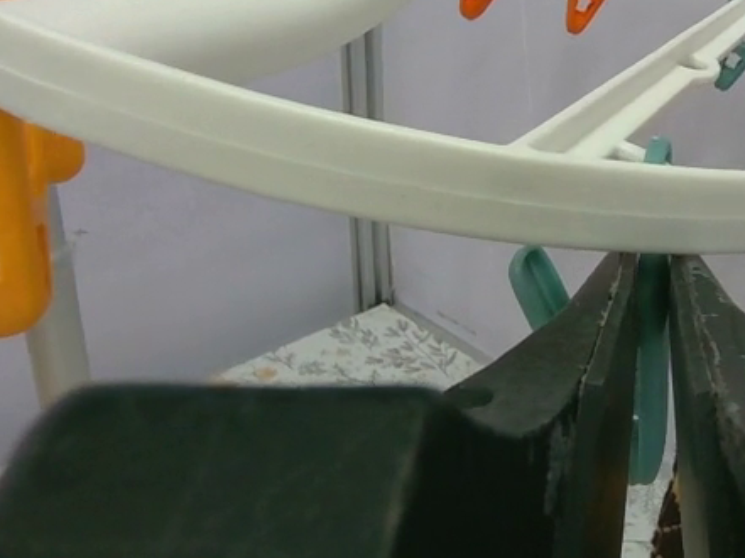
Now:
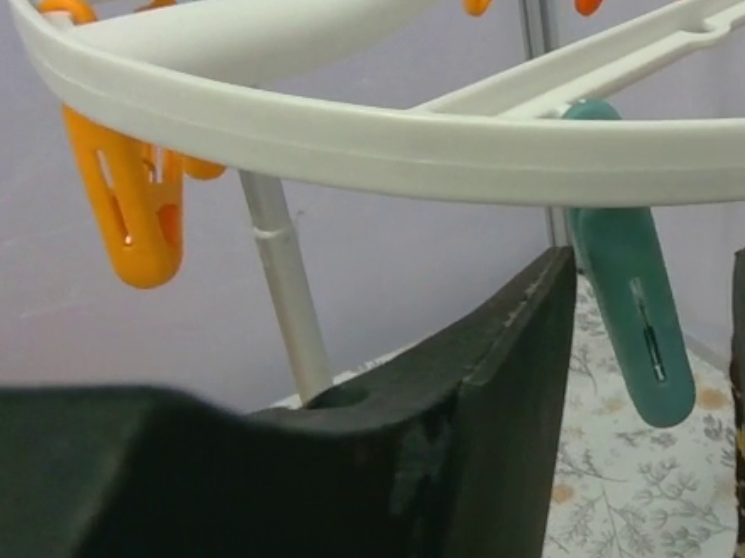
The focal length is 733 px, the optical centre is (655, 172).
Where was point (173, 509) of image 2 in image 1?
on the gripper
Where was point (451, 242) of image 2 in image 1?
[240, 267]
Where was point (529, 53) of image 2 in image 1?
[346, 60]
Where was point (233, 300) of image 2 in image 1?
out of view
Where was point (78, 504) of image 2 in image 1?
on the gripper
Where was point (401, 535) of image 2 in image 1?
on the gripper
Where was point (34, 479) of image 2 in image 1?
on the gripper
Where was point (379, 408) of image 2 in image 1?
on the gripper
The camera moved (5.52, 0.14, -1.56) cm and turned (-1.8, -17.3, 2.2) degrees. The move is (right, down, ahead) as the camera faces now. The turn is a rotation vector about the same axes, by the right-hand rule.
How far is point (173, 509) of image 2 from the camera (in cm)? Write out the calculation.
Same point in image 1: it moves with the camera, so can't triangulate
Estimated depth ≈ 3.3 cm
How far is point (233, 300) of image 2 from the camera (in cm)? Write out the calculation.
Same point in image 1: out of view, so can't triangulate
Estimated depth ≈ 68.8 cm
